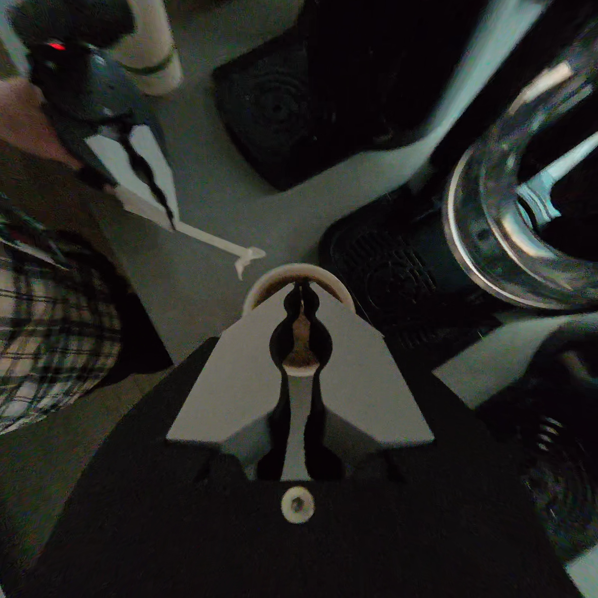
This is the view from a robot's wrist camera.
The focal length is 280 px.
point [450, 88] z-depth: 0.307 m
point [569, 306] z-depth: 0.237 m
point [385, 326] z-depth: 0.316 m
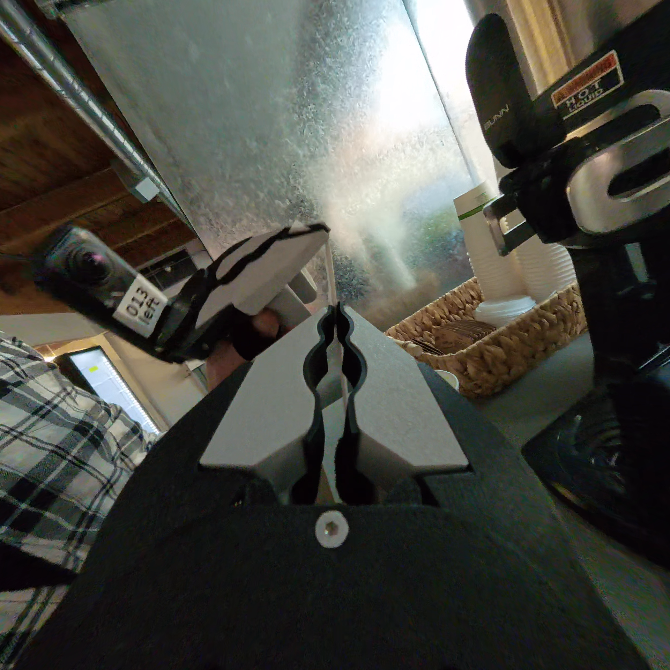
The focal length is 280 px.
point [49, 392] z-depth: 0.242 m
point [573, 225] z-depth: 0.163 m
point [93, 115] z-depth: 1.536 m
